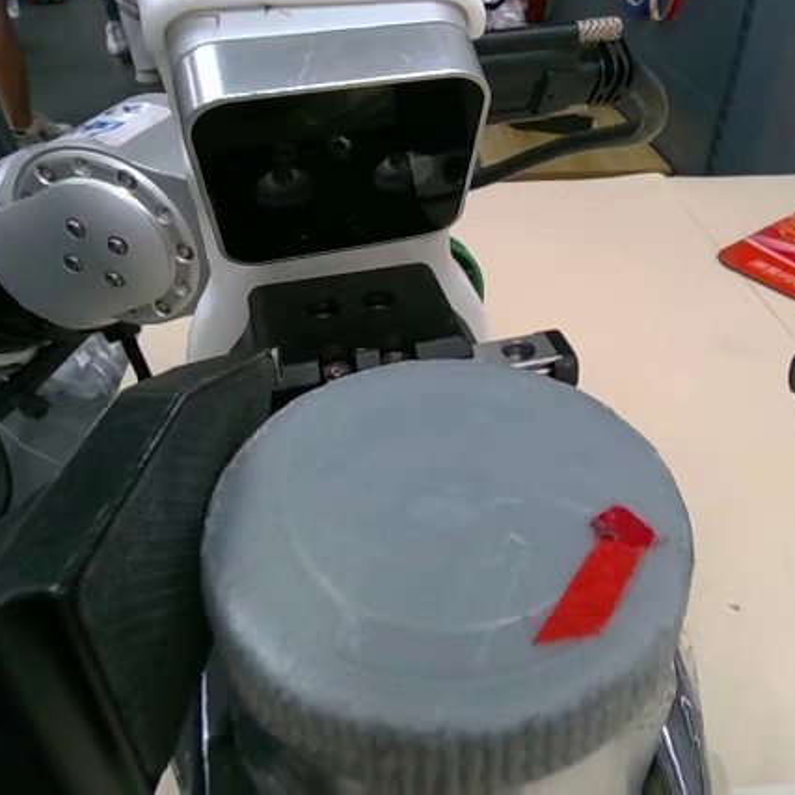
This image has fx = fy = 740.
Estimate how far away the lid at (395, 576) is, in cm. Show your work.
Real span ≈ 4.4 cm
Opposite edges: (205, 576), (689, 576)
Apparent span = 689 - 205 = 484 px
Distance from the camera = focal length × real span / apparent span = 740 × 4.4 / 484 = 6.7 cm
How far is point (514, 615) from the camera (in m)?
0.062
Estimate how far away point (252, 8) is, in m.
0.100
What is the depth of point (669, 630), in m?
0.064
